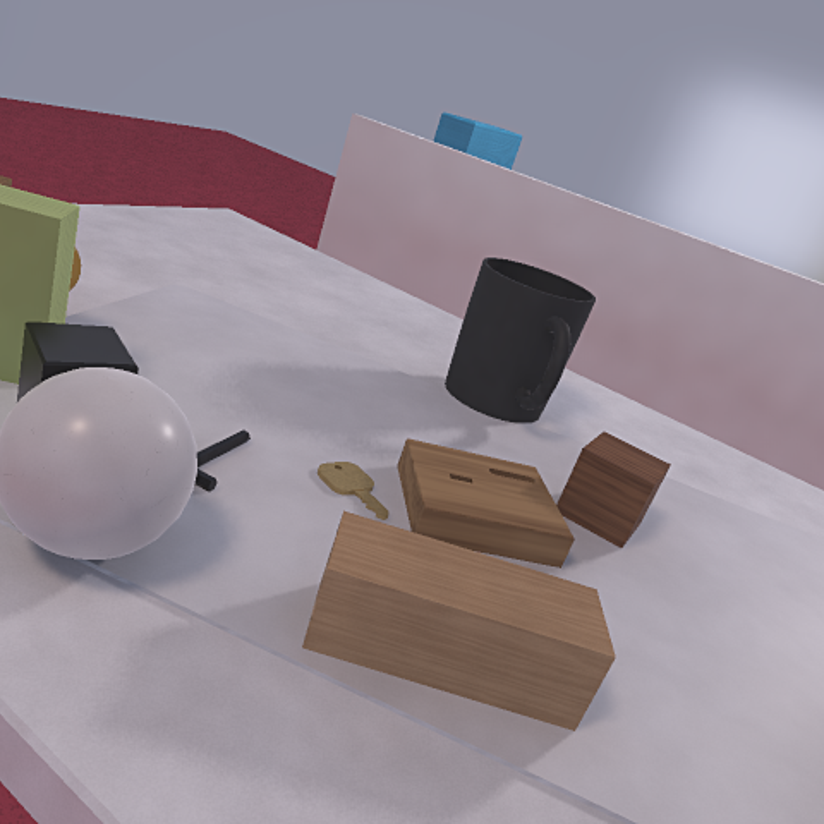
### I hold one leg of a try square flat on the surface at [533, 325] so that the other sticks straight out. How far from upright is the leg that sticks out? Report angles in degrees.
89

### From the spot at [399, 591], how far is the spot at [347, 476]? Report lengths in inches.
5.0

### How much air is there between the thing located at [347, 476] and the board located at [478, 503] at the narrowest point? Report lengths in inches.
0.4

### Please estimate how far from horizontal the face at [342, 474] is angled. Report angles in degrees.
1

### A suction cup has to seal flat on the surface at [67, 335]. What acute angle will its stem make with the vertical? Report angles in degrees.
0

